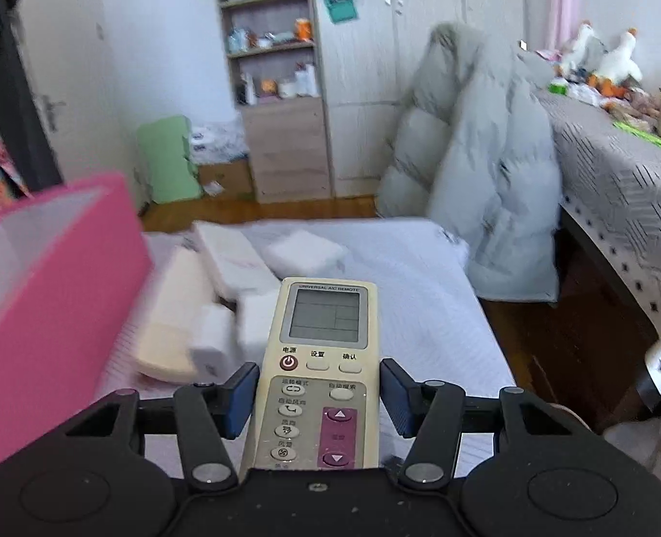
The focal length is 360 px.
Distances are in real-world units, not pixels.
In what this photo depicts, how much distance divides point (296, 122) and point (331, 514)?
2016 millimetres

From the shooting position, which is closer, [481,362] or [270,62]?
[481,362]

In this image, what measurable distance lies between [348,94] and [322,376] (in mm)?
1905

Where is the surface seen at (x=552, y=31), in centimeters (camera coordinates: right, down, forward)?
(106.5, -114.3, 118.9)

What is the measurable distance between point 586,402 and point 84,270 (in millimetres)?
964

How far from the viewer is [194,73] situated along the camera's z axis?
191.0cm

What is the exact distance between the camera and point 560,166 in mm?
671

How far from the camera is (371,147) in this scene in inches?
76.17

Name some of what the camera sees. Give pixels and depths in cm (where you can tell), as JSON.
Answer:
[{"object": "table", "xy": [632, 185]}, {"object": "grey striped sheet", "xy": [424, 291], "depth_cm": 29.4}, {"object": "grey puffer jacket", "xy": [481, 170], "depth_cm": 64.6}, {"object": "cream AC remote", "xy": [324, 339], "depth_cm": 13.5}]

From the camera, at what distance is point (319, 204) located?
2103 mm

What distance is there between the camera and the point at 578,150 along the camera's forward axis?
565 millimetres

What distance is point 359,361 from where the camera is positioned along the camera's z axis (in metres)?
0.128

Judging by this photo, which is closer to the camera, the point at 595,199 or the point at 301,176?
the point at 595,199

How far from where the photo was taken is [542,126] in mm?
615

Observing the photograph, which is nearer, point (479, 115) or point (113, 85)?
point (479, 115)

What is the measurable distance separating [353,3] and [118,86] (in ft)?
5.288

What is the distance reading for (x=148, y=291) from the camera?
0.316m

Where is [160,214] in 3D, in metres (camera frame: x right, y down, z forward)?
(-1.157, -0.382, 2.261)
